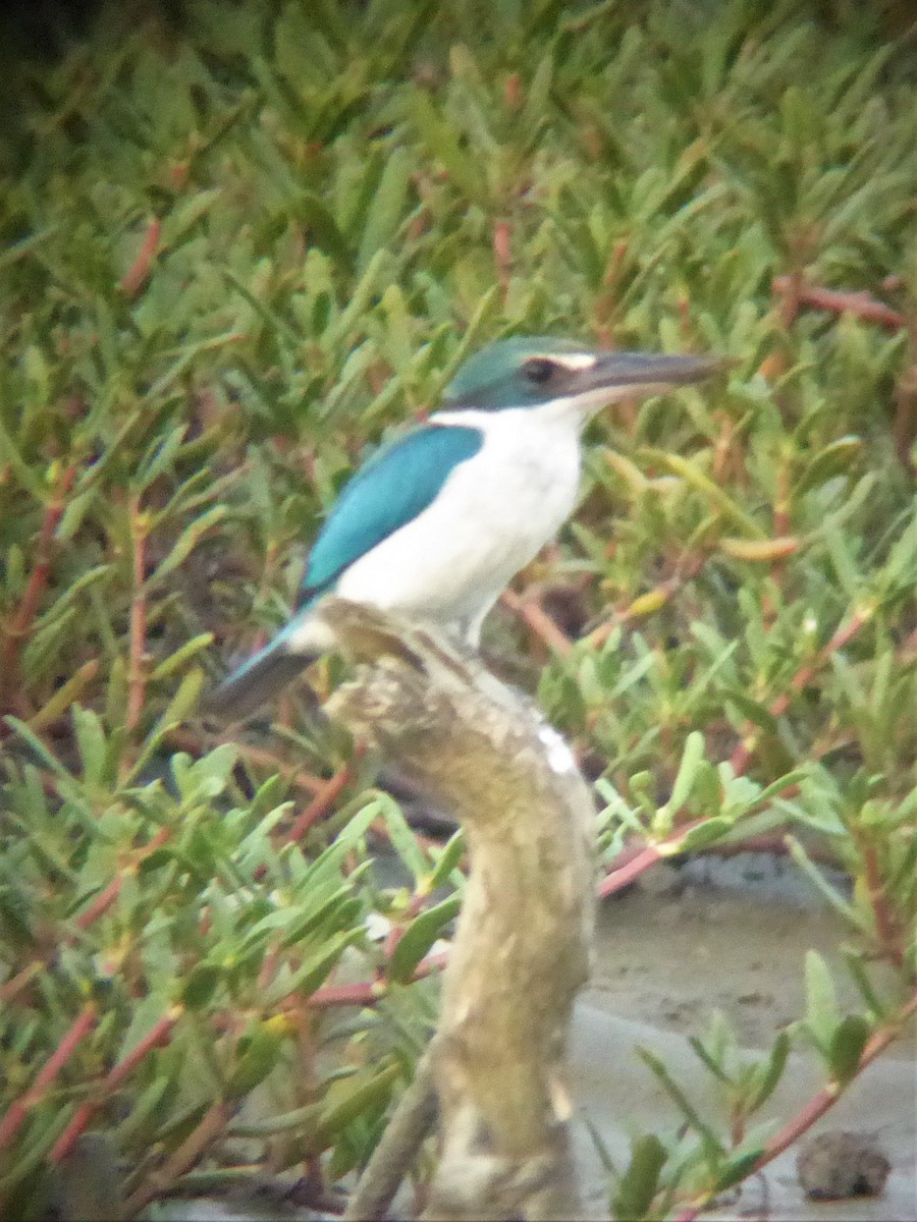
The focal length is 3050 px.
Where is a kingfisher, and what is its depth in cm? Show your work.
Position in the image: (457, 499)
Opposite edges: (215, 711), (644, 352)
Size in pixels = sqrt((644 - 215)^2 + (711 - 352)^2) = 559 px
Real size: about 18.8 cm
Distance = focal length * real size / size in pixels = 3050 * 18.8 / 559 = 102.6 cm
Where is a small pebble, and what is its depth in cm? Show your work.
Position in the image: (842, 1166)
Opposite edges: (796, 1166), (891, 1166)
Size in pixels = 891 - 796 = 95 px
Real size: about 3.0 cm
Distance = focal length * real size / size in pixels = 3050 * 3.0 / 95 = 96.3 cm
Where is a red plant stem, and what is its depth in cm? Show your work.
Position in the image: (137, 621)
Opposite edges: (135, 728), (137, 499)
Size in pixels = sqrt((137 - 135)^2 + (728 - 499)^2) = 229 px
Real size: about 8.2 cm
Distance = focal length * real size / size in pixels = 3050 * 8.2 / 229 = 109.2 cm
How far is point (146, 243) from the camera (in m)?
1.213
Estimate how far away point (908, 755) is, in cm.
111.4
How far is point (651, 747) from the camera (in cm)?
107.8
